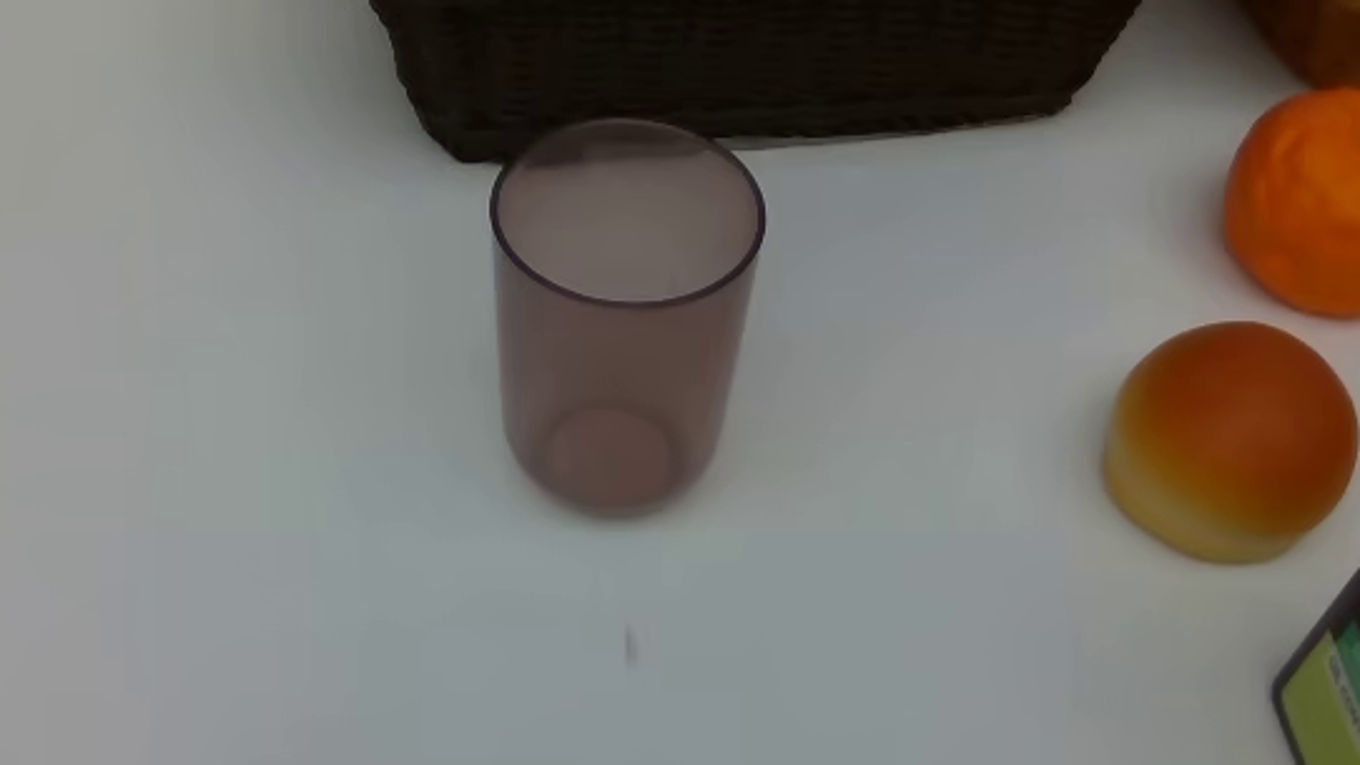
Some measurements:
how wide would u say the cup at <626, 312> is 2.5 in
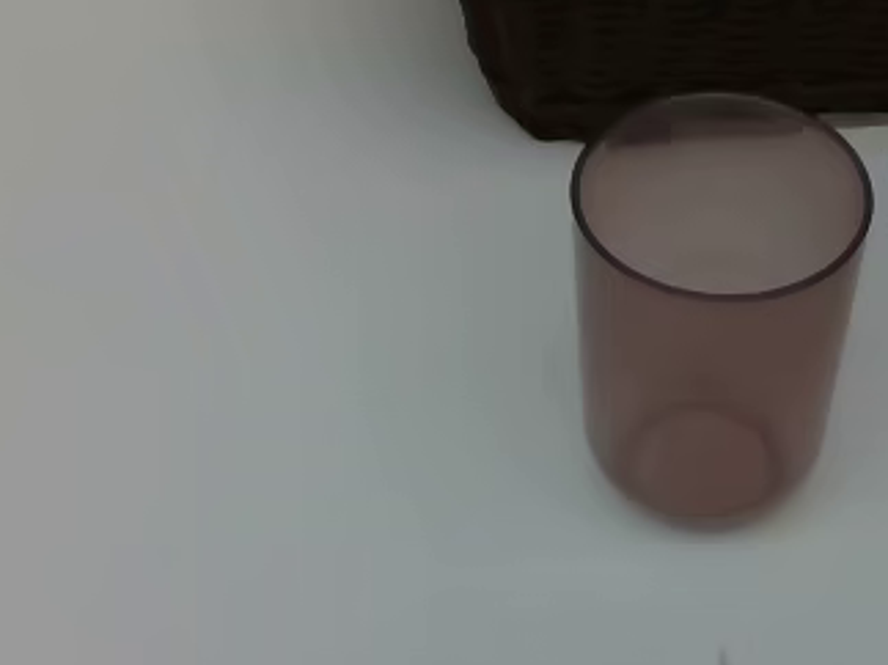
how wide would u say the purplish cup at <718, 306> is 2.4 in
